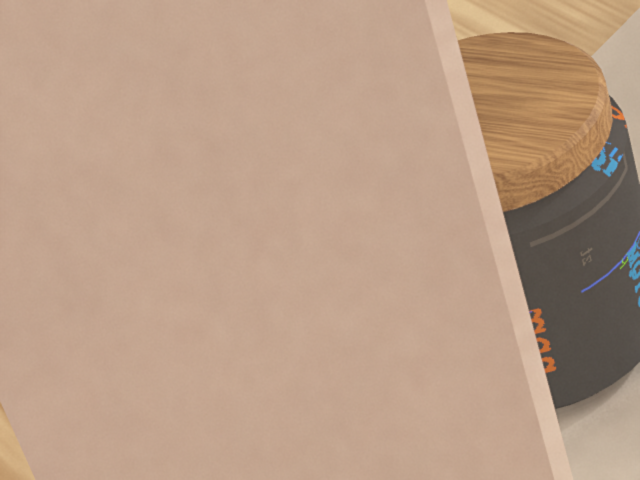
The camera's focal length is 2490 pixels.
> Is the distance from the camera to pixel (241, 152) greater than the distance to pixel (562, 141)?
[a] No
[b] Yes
a
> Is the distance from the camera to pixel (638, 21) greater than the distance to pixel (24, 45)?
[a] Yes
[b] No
a
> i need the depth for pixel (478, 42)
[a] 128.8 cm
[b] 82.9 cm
b
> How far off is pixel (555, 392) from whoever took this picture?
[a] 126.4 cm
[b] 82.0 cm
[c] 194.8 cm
b
